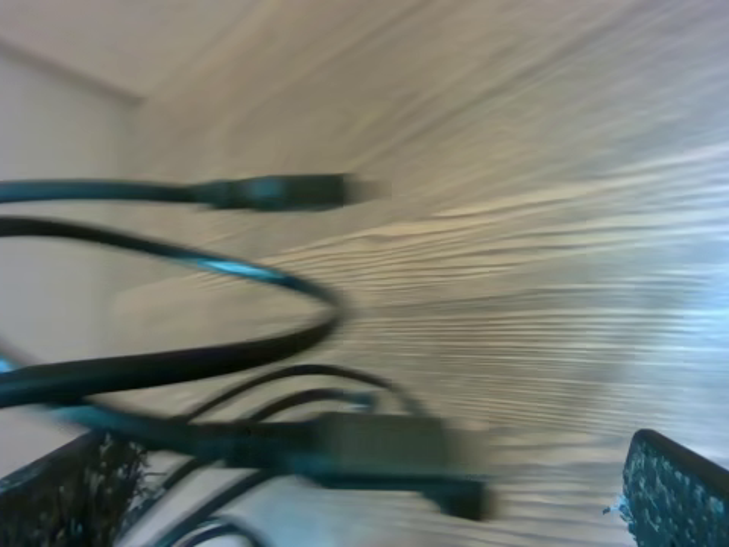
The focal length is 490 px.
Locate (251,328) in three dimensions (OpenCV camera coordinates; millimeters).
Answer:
(-130, 64, 576)

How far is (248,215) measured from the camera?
620 mm

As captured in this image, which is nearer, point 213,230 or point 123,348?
point 213,230

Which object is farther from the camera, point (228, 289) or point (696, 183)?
point (228, 289)

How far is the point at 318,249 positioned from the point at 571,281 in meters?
0.27

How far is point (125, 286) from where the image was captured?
89.2cm

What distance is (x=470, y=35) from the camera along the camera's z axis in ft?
1.33

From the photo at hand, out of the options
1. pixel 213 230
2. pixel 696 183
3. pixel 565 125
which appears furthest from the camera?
pixel 213 230

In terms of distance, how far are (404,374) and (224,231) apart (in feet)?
1.19

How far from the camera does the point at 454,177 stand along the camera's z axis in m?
0.39

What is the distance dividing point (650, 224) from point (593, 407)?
115mm

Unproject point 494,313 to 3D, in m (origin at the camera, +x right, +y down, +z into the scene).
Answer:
(0.093, 0.029, 0.350)

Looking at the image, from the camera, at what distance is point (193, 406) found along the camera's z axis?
64.7 cm

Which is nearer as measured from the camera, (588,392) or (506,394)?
(588,392)

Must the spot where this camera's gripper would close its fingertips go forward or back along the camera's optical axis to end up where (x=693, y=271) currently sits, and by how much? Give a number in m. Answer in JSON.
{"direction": "forward", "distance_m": 0.168}

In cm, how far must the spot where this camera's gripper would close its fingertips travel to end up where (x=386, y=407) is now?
32.5

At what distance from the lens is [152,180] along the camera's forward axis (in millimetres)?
872

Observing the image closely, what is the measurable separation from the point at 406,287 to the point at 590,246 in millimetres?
155

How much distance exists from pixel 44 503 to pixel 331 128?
0.49m

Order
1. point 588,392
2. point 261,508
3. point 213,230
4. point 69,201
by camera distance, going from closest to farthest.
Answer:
point 588,392 → point 261,508 → point 213,230 → point 69,201

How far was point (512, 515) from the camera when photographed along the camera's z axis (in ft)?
1.04

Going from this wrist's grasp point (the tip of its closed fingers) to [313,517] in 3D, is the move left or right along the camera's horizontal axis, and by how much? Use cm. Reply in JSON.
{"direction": "left", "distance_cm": 5.1}

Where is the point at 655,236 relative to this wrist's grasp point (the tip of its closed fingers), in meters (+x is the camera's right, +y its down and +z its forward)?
(0.166, -0.056, 0.185)

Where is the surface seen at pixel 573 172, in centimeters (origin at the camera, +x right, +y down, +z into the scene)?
(14.0, -6.8, 32.2)

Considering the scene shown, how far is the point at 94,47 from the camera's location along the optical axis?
2.722 ft

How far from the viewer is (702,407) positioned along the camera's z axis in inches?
9.88

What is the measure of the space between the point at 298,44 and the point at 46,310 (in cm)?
64.1
